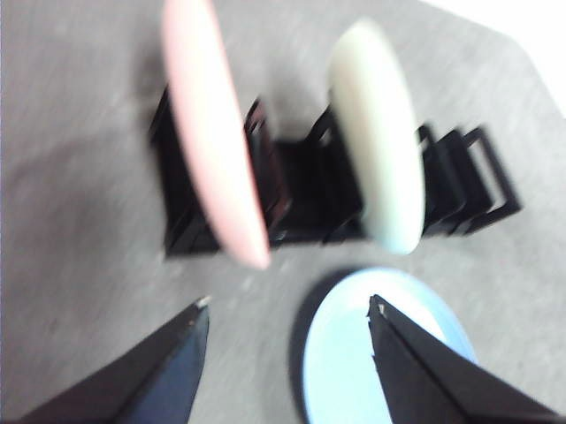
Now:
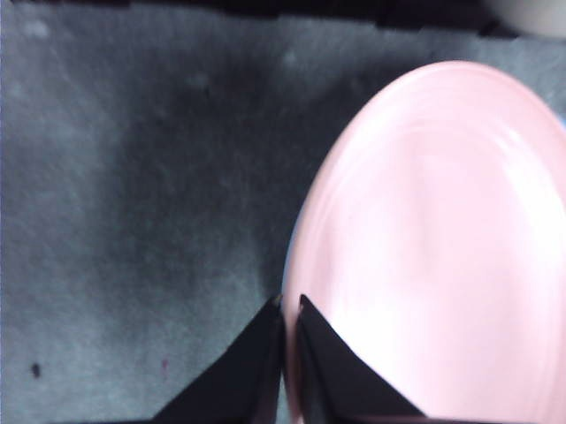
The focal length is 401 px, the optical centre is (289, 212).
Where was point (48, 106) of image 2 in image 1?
[185, 306]
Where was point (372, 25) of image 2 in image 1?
[319, 244]
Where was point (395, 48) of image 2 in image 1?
[331, 254]
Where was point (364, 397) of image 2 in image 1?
on the gripper
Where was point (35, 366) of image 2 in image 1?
out of view
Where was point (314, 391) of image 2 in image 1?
on the gripper
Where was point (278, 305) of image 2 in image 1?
on the gripper
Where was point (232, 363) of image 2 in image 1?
on the gripper
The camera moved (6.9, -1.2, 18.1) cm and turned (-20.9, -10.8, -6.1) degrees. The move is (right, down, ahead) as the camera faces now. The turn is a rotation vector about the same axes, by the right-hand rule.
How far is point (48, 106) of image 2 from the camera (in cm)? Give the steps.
In image 1: (185, 306)
Lens distortion: small
Corrected for the turn = (185, 306) rotated by (20.9, 10.8, 6.1) degrees = (263, 150)
Disparity in x = 263 - 48 = 215 px
Pixels from centre = 263 - 289 = -26 px
Depth = (focal length × move right - pixels from centre × move ahead) / disparity = (401 × 6.9 - (-26) × 18.1) / 215 = (2766.9 - (-470.6)) / 215 = 3237.5 / 215 = 15.1 cm
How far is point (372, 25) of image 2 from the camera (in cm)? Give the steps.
In image 1: (319, 244)
Lens distortion: small
Corrected for the turn = (319, 244) rotated by (20.9, 10.8, 6.1) degrees = (405, 100)
Disparity in y = 100 - 25 = 75 px
Pixels from centre = 100 - 212 = -112 px
Depth = (focal length × move down - pixels from centre × move ahead) / disparity = (401 × (-1.2) - (-112) × 18.1) / 75 = (-481.2 - (-2027.2)) / 75 = 1546 / 75 = 20.6 cm
